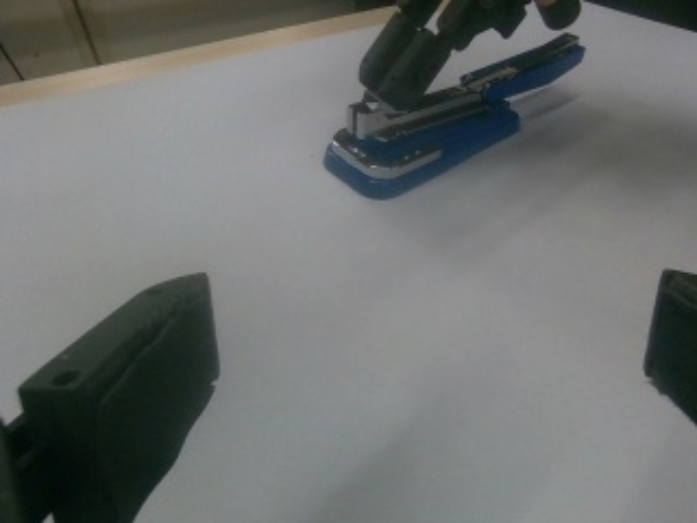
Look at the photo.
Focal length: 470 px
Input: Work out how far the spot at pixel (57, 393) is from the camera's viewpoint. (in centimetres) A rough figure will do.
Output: around 6 cm
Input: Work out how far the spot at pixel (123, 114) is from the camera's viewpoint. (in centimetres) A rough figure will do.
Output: around 33 cm
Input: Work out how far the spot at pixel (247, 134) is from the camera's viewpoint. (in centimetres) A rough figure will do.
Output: around 31 cm
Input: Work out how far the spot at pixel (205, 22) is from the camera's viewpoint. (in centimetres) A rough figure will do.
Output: around 146 cm
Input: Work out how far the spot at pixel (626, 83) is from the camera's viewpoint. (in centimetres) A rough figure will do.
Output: around 37 cm
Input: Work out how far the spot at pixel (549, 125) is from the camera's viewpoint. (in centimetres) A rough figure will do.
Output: around 32 cm
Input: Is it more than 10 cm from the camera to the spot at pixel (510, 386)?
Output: yes
